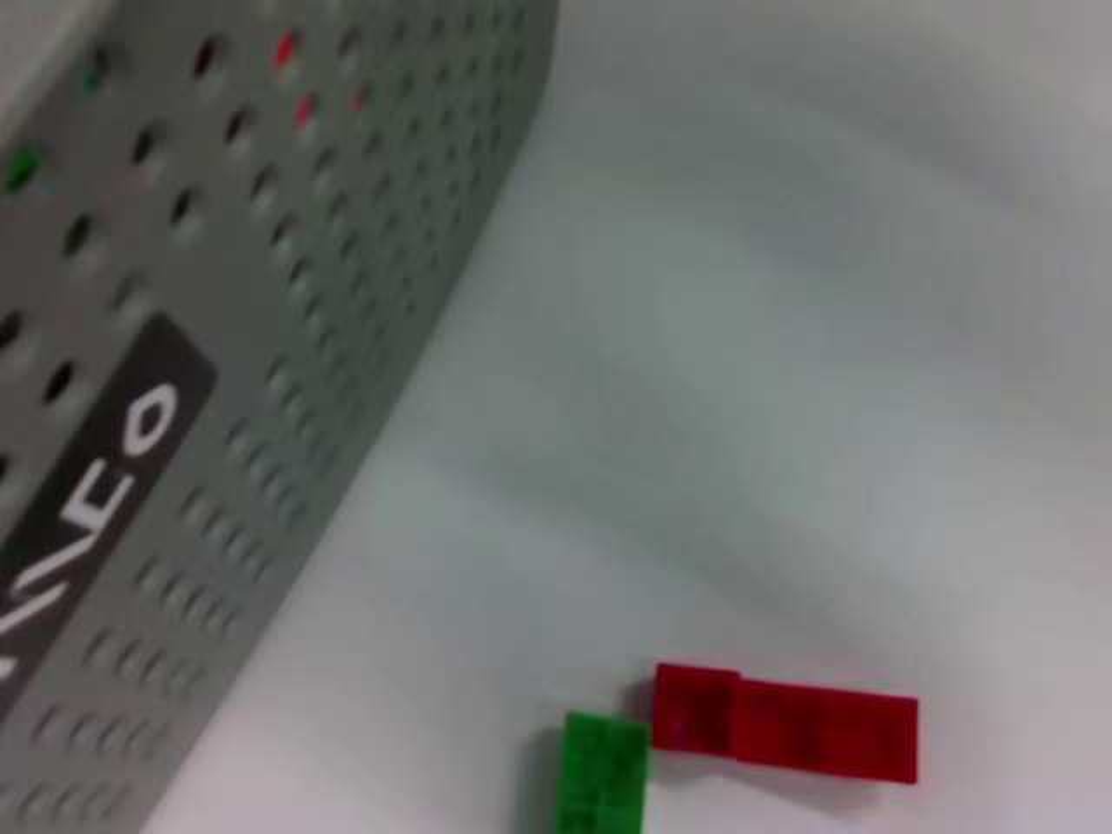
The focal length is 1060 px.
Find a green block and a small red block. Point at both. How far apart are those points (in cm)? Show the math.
Green block: at (603, 763), depth ≈ 19.3 cm
Small red block: at (692, 699), depth ≈ 19.9 cm
Difference in the image plane ≈ 2.0 cm
Depth difference = 19.9 − 19.3 = 0.6 cm
Straight-line distance = √(difference in the image plane² + depth difference²) = √(2.0² + 0.6²) = 2.1 cm
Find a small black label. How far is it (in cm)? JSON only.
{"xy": [113, 461], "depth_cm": 11.1}
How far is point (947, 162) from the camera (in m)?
0.247
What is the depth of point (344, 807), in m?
0.198
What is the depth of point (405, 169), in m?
0.158
